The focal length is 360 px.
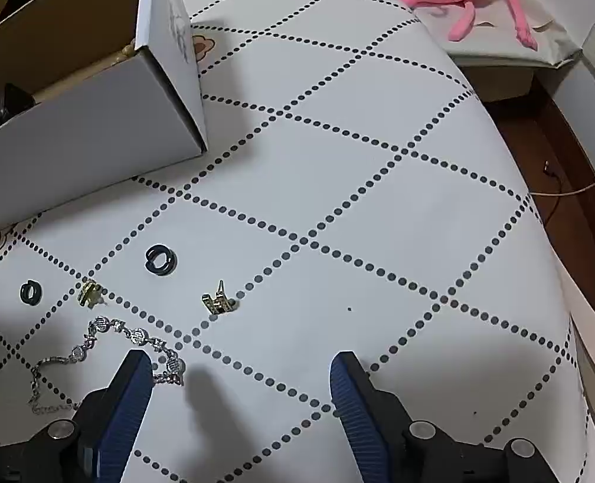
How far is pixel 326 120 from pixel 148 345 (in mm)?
132

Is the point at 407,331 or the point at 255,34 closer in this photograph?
the point at 407,331

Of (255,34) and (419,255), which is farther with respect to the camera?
(255,34)

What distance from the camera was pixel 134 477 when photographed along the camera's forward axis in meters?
0.12

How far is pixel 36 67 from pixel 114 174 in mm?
132

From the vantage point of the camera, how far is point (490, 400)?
4.81 inches

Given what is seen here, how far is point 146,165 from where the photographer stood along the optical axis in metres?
0.16

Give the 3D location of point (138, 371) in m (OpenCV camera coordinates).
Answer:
(-0.045, 0.038, 0.093)

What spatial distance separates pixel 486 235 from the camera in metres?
0.14

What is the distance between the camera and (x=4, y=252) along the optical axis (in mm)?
165

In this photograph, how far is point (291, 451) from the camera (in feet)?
0.41

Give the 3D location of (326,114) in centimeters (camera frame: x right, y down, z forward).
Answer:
(1.6, -6.2, 17.1)

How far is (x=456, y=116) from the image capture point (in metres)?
0.16

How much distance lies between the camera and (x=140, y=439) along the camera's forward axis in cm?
12.8

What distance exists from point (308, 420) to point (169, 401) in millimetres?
58

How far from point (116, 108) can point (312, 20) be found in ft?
0.45

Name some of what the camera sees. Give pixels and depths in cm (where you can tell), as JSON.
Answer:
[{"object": "table", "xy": [362, 194], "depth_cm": 15.5}, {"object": "thin silver bracelet", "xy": [138, 337]}]

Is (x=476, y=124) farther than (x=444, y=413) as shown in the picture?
Yes
